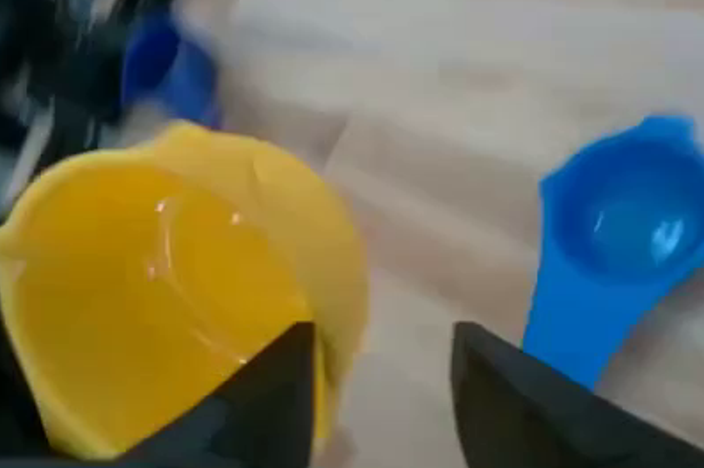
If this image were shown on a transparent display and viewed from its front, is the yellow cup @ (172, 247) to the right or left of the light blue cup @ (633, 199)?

Left

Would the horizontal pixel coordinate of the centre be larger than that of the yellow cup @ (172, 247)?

Yes

